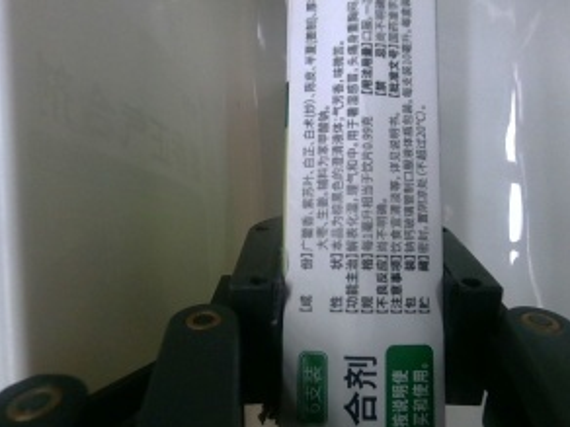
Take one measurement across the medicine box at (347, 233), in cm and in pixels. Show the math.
Physical span ≈ 2.9 cm
Edges: (284, 233), (440, 233)
Apparent span = 440 - 284 = 156 px
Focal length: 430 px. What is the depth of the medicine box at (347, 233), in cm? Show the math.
Distance from the camera = focal length × physical span / apparent span = 430 × 2.9 / 156 = 8.0 cm
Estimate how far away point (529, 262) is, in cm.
17.1
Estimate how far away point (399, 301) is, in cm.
7.8
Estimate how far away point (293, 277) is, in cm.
8.0
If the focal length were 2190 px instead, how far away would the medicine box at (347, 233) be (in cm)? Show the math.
Distance from the camera = focal length × physical span / apparent span = 2190 × 2.9 / 156 = 40.7 cm
